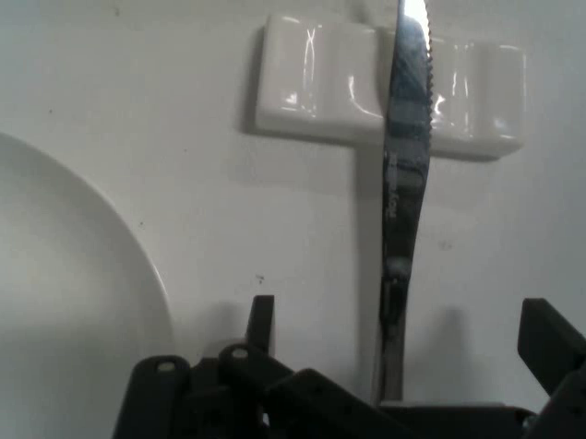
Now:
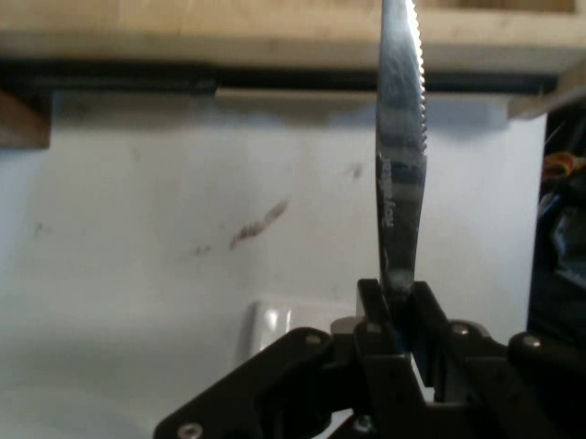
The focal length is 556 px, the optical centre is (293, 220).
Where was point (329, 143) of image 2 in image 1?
out of view
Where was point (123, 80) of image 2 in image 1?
out of view
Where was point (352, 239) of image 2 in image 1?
out of view
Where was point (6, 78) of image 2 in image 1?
out of view
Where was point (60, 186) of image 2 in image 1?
out of view
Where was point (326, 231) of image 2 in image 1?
out of view
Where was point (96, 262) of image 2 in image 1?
out of view
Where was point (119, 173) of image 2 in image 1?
out of view
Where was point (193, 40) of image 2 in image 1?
out of view
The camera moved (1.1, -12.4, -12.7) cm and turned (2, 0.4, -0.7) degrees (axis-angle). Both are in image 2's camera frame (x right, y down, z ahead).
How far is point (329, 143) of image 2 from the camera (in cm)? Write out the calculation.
Match in image 1: out of view, so can't triangulate
Depth by eye ≈ 37.0 cm
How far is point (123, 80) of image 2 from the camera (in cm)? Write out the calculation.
Match in image 1: out of view, so can't triangulate
Depth by eye ≈ 27.8 cm
